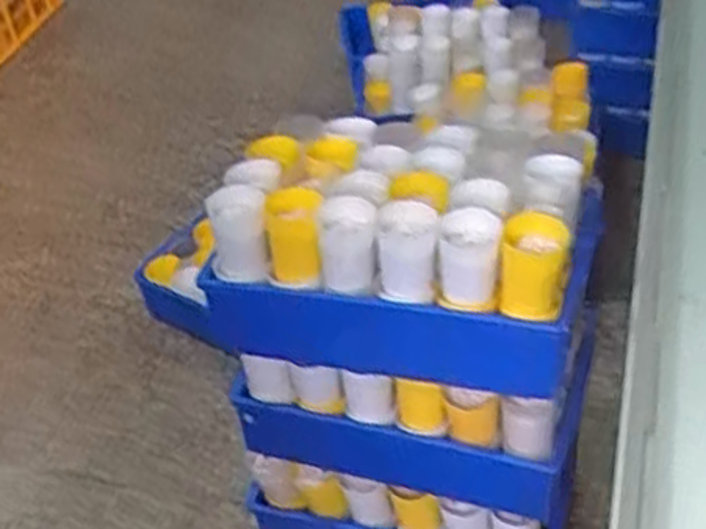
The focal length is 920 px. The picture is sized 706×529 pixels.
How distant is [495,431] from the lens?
98.7cm

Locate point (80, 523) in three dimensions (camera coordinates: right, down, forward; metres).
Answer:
(-0.390, 0.371, 1.313)

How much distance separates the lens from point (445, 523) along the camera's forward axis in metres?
1.09

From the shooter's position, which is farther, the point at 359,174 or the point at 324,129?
the point at 324,129

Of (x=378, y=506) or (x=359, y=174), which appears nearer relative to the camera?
(x=359, y=174)

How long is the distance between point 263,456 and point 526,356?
1.322ft

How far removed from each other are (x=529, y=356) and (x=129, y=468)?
28.98 inches

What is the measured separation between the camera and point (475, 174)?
3.220ft

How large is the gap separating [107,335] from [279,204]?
750mm

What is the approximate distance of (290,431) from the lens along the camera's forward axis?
108.9 cm

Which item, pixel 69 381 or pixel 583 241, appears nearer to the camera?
pixel 583 241

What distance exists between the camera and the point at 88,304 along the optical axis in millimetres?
1648

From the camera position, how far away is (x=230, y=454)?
4.520 ft

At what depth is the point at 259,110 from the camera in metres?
2.04

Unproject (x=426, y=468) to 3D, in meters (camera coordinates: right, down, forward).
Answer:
(0.084, 0.233, 1.048)

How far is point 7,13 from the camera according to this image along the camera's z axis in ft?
7.30

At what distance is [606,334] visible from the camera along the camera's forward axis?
4.825ft

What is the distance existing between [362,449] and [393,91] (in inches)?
32.83

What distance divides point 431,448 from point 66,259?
38.83 inches

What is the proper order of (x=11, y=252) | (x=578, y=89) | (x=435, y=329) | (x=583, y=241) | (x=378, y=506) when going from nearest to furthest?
(x=435, y=329) < (x=583, y=241) < (x=378, y=506) < (x=578, y=89) < (x=11, y=252)

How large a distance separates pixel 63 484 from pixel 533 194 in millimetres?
843

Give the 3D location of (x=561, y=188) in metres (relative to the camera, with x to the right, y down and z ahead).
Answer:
(0.219, -0.080, 0.966)

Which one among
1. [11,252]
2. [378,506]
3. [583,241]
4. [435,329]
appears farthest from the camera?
[11,252]
